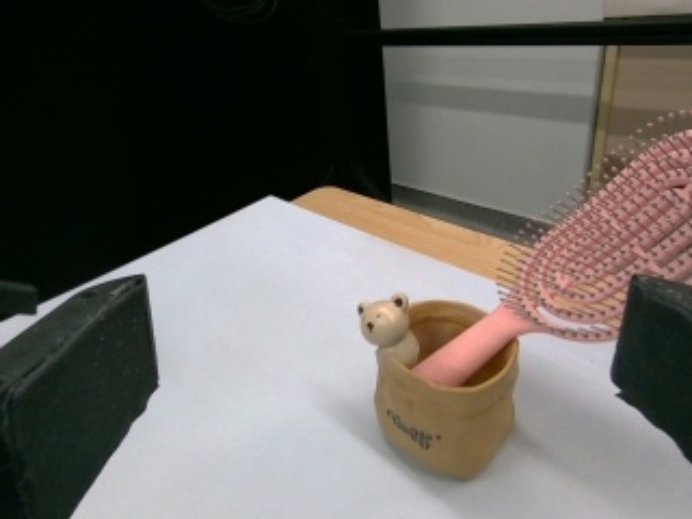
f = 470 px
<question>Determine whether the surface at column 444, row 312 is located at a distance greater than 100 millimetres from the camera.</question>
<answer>Yep</answer>
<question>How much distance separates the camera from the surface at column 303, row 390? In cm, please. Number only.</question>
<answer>34.9</answer>
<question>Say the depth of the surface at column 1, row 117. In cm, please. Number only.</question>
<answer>104.2</answer>
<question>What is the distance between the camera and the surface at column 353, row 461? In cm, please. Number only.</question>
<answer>29.2</answer>
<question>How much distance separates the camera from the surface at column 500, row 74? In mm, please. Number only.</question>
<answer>1418</answer>
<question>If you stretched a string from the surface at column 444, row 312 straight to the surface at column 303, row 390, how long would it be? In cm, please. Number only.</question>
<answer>12.6</answer>
